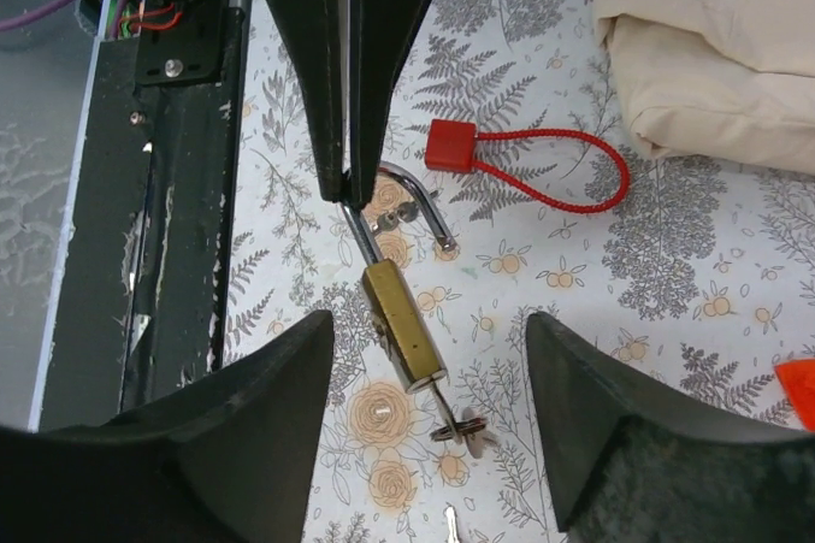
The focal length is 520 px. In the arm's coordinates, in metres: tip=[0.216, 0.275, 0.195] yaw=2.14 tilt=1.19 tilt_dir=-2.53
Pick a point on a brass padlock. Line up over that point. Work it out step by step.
Brass padlock: pixel (400, 326)
Going straight down, the gripper lands at: (429, 323)
Offset right in the image ≈ -0.005 m
Offset up in the image ≈ -0.005 m
Image right, in the arm's axes = (cos(yaw), sin(yaw)) = (cos(2.14), sin(2.14)) = (-0.539, 0.842)
Image up, in the arm's axes = (-sin(yaw), cos(yaw)) = (-0.842, -0.539)
Move = offset right × image right + offset up × image up = -0.005 × (-0.539, 0.842) + (-0.005) × (-0.842, -0.539) = (0.007, -0.002) m
Goal = tip + move = (0.216, 0.275) + (0.007, -0.002) = (0.223, 0.273) m
Length of the move = √(0.007² + (-0.002)²) = 0.007 m
Lined up already (within 0.02 m)? 0.007 < 0.02, so yes
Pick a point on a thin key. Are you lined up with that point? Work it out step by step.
Thin key: pixel (450, 509)
Going straight down, the gripper lands at: (429, 323)
Offset right in the image ≈ -0.011 m, after correcting for the viewing angle (in raw pixels, the point is right of the landing spot)
Offset up in the image ≈ -0.076 m
Image right, in the arm's axes = (cos(yaw), sin(yaw)) = (cos(2.14), sin(2.14)) = (-0.539, 0.842)
Image up, in the arm's axes = (-sin(yaw), cos(yaw)) = (-0.842, -0.539)
Move = offset right × image right + offset up × image up = -0.011 × (-0.539, 0.842) + (-0.076) × (-0.842, -0.539) = (0.070, 0.032) m
Goal = tip + move = (0.216, 0.275) + (0.070, 0.032) = (0.286, 0.307) m
Length of the move = √(0.070² + 0.032²) = 0.077 m
Lined up (within 0.02 m)? 0.077 ≥ 0.02, so no
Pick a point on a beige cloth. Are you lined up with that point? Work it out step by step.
Beige cloth: pixel (777, 55)
Going straight down, the gripper lands at: (429, 323)
Offset right in the image ≈ 0.197 m
Offset up in the image ≈ 0.185 m
Image right, in the arm's axes = (cos(yaw), sin(yaw)) = (cos(2.14), sin(2.14)) = (-0.539, 0.842)
Image up, in the arm's axes = (-sin(yaw), cos(yaw)) = (-0.842, -0.539)
Move = offset right × image right + offset up × image up = 0.197 × (-0.539, 0.842) + 0.185 × (-0.842, -0.539) = (-0.262, 0.066) m
Goal = tip + move = (0.216, 0.275) + (-0.262, 0.066) = (-0.046, 0.341) m
Length of the move = √((-0.262)² + 0.066²) = 0.270 m
Lined up (within 0.02 m)? 0.270 ≥ 0.02, so no
